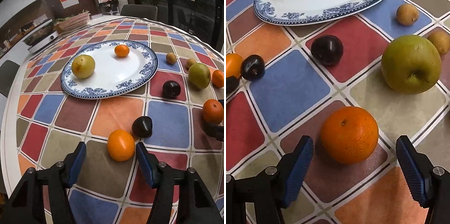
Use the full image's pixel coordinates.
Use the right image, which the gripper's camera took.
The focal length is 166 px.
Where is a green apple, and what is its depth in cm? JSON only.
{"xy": [411, 64], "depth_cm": 11.0}
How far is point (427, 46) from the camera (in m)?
0.109
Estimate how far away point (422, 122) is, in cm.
13.4
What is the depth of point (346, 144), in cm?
9.9
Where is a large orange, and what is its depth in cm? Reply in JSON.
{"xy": [349, 134], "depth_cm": 10.1}
